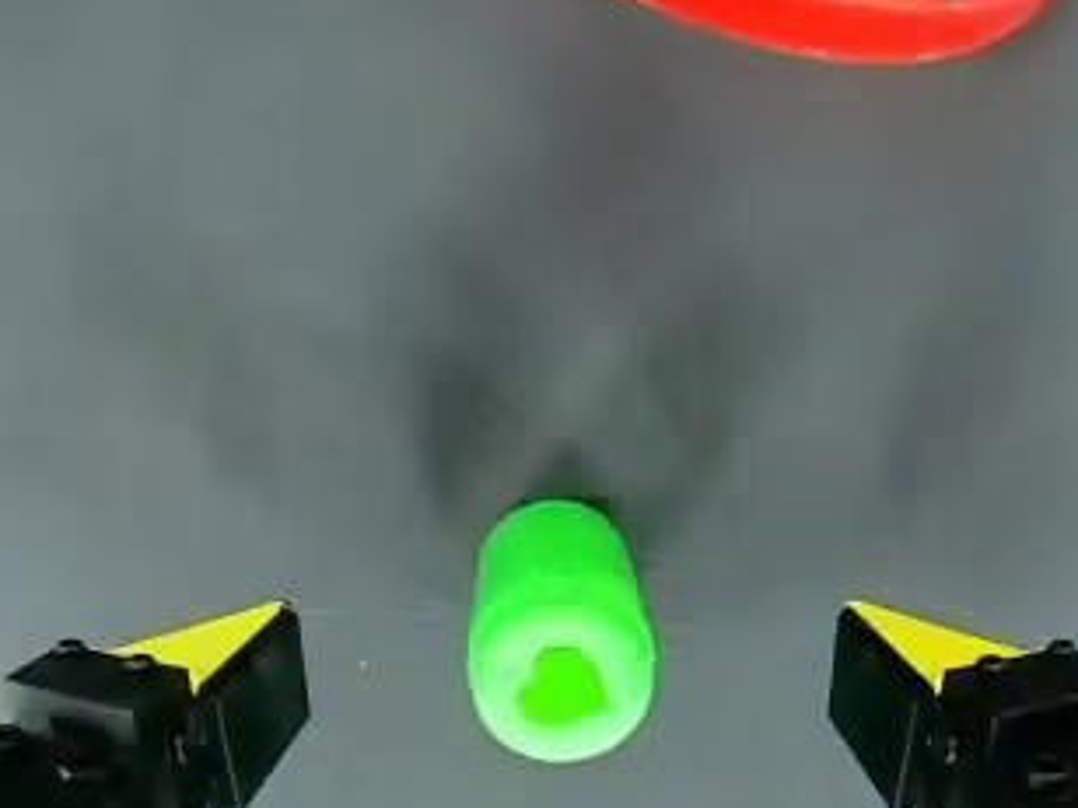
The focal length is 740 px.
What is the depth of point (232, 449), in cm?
13.2
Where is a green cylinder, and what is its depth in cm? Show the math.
Position in the image: (561, 652)
Endpoints: (470, 631), (649, 631)
Size in pixels = 649 - 470 = 179 px
Physical size ≈ 2.2 cm
Distance from the camera = focal length × physical size / size in pixels = 740 × 2.2 / 179 = 9.1 cm
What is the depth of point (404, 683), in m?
0.13
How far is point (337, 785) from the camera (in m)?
0.13
